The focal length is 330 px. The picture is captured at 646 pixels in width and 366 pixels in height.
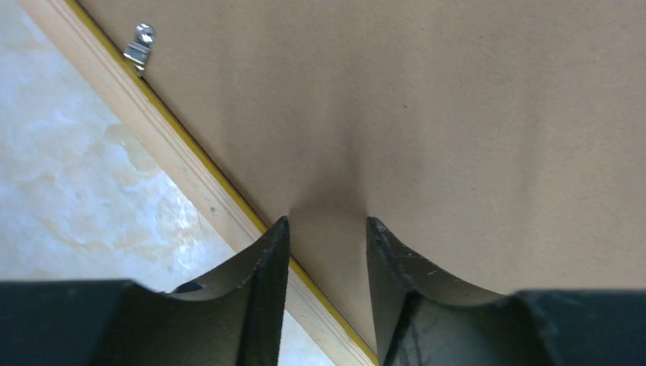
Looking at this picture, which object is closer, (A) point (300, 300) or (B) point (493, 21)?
(B) point (493, 21)

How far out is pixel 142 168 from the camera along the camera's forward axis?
15.6 cm

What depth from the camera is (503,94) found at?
0.147 metres

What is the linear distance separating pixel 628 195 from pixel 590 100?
51mm

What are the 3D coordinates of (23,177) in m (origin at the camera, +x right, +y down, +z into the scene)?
(-0.146, -0.003, 0.155)

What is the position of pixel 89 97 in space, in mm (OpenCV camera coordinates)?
(-110, -39, 149)

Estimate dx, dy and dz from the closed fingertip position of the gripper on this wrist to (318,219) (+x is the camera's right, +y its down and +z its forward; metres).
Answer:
(-0.005, -0.001, 0.011)

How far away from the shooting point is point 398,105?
0.488 ft

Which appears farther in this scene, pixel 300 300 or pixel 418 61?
pixel 300 300

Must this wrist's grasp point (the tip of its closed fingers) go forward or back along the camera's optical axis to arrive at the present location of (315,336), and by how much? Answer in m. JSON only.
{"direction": "forward", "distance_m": 0.022}

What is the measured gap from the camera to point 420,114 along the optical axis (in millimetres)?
150

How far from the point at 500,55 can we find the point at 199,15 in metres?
0.132

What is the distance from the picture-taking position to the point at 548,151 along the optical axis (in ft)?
0.500

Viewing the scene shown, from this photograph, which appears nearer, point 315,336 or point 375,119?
point 375,119

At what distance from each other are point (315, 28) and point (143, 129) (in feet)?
0.297

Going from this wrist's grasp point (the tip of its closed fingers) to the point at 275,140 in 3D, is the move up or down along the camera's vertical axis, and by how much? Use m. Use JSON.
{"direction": "up", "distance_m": 0.039}

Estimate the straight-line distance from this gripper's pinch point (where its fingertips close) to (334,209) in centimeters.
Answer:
1.2

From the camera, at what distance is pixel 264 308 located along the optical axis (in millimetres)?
86

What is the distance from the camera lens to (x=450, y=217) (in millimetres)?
160

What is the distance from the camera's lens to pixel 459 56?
14.4 cm

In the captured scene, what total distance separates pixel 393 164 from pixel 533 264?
89 mm

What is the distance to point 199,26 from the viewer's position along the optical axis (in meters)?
0.142

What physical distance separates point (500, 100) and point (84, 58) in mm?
186

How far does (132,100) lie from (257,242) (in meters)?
0.093

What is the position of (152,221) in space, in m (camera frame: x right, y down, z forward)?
(-0.087, 0.019, 0.161)
